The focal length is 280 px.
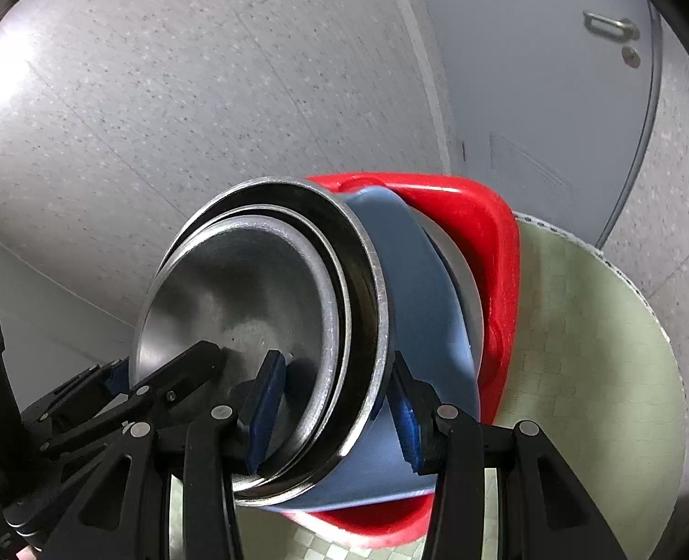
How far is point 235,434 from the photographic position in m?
0.07

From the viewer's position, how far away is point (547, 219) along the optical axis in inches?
36.12

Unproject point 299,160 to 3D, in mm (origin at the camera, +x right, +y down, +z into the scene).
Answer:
(-174, -471, 1034)

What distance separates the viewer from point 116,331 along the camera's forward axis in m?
1.03

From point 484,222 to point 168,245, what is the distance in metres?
1.19

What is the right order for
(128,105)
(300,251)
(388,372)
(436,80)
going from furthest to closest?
(436,80) → (128,105) → (300,251) → (388,372)

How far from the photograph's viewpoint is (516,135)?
79.4 cm

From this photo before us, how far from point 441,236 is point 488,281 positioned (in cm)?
3.4

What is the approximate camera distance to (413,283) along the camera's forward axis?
127 millimetres

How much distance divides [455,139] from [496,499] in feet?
4.60

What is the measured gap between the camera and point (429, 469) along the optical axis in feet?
0.20

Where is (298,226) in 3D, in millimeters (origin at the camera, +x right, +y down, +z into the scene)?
(-20, -24, 122)

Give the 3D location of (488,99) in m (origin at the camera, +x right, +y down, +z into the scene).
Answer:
(0.534, -0.670, 0.786)

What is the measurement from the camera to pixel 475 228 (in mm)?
152

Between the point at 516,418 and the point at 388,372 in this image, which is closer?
the point at 388,372

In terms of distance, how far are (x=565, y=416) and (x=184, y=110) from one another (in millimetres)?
1081

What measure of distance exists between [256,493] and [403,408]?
0.227ft

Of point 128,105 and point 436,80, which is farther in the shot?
point 436,80

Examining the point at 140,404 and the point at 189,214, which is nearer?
the point at 140,404

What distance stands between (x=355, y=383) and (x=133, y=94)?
1.01 meters

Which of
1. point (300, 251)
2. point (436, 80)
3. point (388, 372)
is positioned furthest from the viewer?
point (436, 80)

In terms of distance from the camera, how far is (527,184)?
0.92m

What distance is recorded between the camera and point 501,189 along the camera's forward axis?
3.660 ft
